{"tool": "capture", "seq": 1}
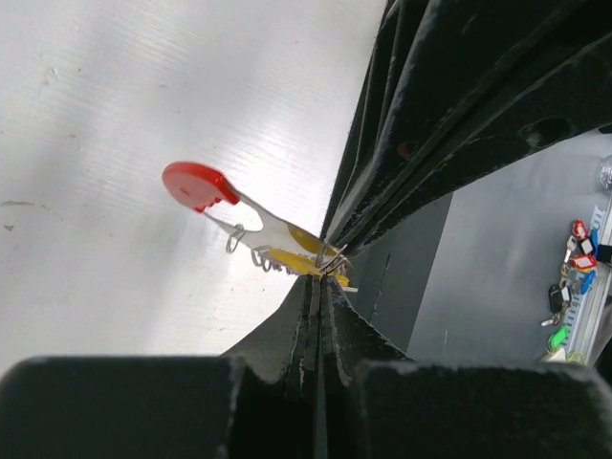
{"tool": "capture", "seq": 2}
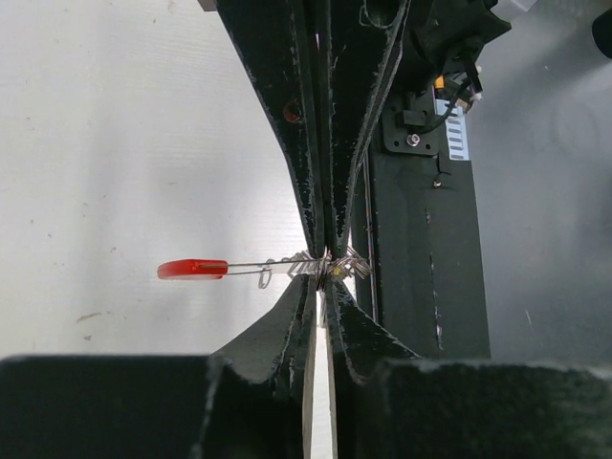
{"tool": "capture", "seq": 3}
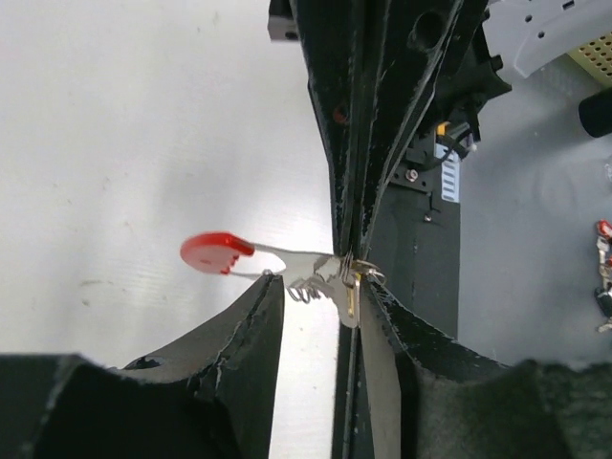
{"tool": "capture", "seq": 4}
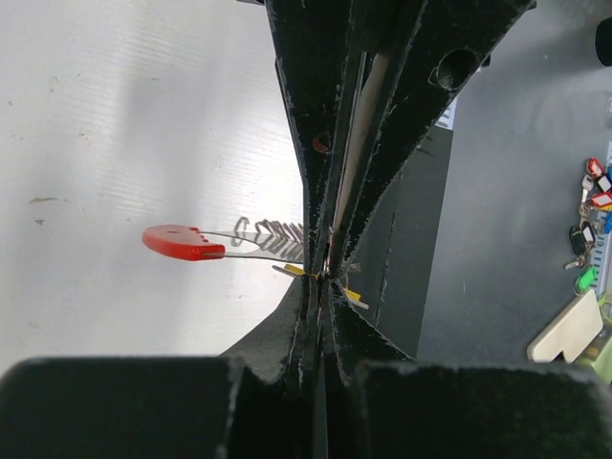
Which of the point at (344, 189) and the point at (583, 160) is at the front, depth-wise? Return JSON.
{"result": "point at (344, 189)"}
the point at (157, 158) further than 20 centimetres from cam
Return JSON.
{"result": true}
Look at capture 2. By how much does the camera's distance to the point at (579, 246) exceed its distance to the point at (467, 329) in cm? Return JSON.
{"result_cm": 7.5}
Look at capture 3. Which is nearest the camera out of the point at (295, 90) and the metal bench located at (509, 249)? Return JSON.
{"result": "point at (295, 90)"}
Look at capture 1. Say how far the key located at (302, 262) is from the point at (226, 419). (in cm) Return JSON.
{"result_cm": 12.7}
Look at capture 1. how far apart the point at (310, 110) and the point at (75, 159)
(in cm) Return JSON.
{"result_cm": 19.3}
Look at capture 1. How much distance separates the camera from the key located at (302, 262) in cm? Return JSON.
{"result_cm": 15.8}
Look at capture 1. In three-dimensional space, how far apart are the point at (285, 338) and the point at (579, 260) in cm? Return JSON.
{"result_cm": 70.1}
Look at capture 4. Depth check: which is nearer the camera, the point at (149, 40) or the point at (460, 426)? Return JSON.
{"result": "point at (460, 426)"}
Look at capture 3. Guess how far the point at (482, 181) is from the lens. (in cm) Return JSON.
{"result_cm": 54.6}
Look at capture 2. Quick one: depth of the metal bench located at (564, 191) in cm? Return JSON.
{"result_cm": 52.1}
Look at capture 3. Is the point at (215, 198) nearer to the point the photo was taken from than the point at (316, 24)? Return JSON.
{"result": false}
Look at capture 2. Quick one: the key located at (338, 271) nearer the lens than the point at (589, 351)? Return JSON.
{"result": true}
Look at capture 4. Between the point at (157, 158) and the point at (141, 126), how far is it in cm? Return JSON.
{"result_cm": 2.8}
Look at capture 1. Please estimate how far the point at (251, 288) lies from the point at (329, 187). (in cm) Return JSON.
{"result_cm": 11.8}
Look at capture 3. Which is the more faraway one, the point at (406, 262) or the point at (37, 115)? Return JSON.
{"result": "point at (406, 262)"}
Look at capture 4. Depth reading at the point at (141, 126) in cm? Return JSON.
{"result_cm": 34.3}
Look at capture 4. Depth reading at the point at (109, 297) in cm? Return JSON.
{"result_cm": 34.0}
